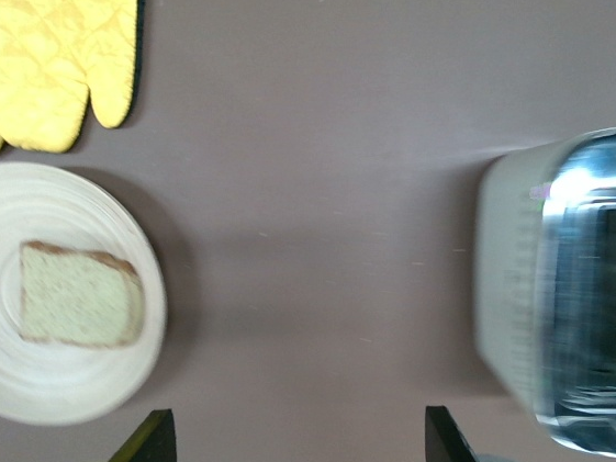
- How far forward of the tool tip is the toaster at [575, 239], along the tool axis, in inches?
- 5.7 inches.
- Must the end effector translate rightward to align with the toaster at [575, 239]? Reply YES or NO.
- YES.
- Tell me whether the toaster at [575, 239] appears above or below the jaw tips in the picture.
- Above.
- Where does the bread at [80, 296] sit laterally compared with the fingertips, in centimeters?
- 26.8 centimeters to the left.
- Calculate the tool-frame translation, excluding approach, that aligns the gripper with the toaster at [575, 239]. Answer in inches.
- 7.4 inches to the right, 2.3 inches up.
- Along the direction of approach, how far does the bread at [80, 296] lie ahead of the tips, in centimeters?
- 31.7 centimeters.
